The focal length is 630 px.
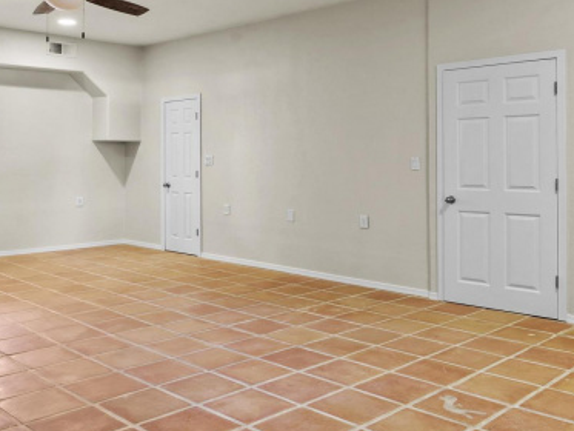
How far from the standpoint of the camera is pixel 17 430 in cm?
293

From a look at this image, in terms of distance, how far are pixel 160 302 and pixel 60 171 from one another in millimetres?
3773

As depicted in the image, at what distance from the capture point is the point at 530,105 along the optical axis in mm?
4918

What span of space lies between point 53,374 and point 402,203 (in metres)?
3.37

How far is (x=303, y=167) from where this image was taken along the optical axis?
6703 mm

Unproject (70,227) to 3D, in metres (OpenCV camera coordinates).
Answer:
(-2.96, 0.14, 8.58)

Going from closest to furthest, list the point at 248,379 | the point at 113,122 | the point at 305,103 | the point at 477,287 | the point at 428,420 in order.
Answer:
the point at 428,420 → the point at 248,379 → the point at 477,287 → the point at 305,103 → the point at 113,122

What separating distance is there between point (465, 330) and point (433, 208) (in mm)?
1302

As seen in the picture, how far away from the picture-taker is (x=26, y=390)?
11.2 ft

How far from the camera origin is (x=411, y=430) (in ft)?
9.65

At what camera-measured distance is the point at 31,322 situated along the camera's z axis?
478 centimetres

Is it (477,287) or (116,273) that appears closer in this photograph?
(477,287)

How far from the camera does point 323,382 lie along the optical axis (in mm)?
3545

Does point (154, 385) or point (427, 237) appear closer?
point (154, 385)

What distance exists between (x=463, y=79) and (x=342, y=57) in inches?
54.8

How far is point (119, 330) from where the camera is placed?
4.59m

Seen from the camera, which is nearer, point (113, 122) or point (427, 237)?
point (427, 237)

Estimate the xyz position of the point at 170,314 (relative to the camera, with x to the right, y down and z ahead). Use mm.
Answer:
(-926, 767, 5054)

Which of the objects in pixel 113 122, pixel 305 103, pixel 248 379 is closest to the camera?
pixel 248 379

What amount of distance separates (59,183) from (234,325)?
15.4ft

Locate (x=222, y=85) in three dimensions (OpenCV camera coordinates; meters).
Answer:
(-0.79, -1.59, 7.57)

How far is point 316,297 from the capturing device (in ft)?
18.7

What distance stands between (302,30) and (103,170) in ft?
12.6
